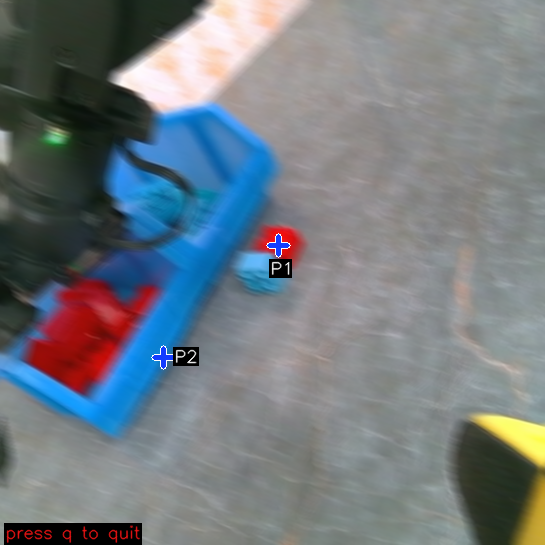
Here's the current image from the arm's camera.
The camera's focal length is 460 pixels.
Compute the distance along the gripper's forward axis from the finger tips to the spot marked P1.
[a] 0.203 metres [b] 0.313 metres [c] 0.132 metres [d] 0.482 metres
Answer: b
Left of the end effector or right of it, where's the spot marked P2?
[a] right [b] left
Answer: b
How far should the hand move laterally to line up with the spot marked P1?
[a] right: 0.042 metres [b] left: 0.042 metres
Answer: a
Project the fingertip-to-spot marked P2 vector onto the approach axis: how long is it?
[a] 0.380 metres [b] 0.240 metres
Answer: b
